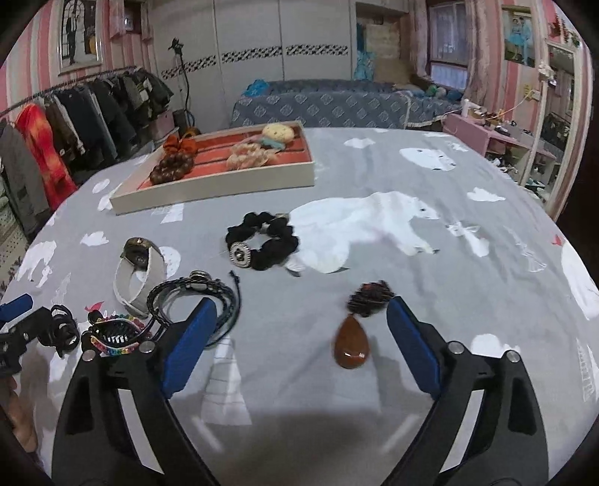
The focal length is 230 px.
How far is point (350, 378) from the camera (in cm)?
12.6
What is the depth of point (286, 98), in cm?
136.7
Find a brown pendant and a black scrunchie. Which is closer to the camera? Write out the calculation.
Brown pendant: at (352, 350), depth ≈ 13.6 cm
Black scrunchie: at (283, 243), depth ≈ 20.5 cm
Depths: 13.6 < 20.5
Closer to the camera: brown pendant
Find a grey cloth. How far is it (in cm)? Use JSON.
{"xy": [304, 421], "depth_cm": 10.7}
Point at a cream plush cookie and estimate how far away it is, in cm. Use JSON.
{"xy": [277, 132], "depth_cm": 40.2}
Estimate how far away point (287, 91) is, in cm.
259.9
